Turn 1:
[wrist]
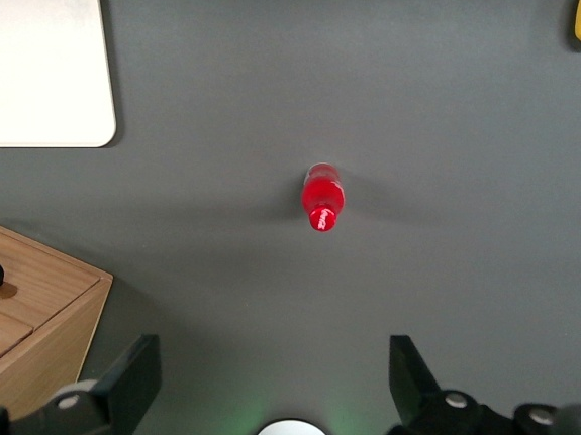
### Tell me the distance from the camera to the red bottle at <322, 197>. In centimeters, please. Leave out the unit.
43

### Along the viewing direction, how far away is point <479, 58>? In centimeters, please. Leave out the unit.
52

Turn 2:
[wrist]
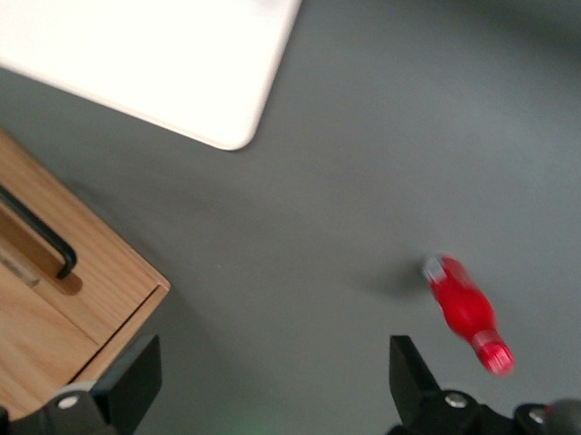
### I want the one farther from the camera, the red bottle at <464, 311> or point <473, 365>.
point <473, 365>

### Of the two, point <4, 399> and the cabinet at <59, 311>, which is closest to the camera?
point <4, 399>

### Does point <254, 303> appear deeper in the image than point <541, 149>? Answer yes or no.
yes

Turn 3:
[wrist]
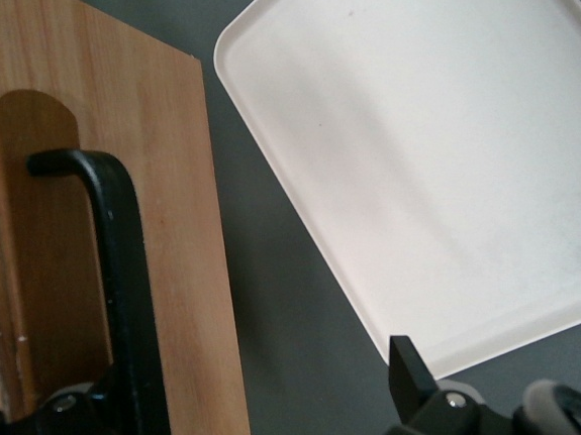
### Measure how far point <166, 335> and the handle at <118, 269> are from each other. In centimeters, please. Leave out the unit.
8

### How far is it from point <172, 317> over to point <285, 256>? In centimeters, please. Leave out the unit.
21

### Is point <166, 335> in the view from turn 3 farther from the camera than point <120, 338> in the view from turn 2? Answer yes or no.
no

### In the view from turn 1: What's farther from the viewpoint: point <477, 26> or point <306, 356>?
point <306, 356>

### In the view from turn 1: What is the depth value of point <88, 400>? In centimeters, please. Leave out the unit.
11

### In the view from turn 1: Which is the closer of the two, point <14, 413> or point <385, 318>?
point <14, 413>

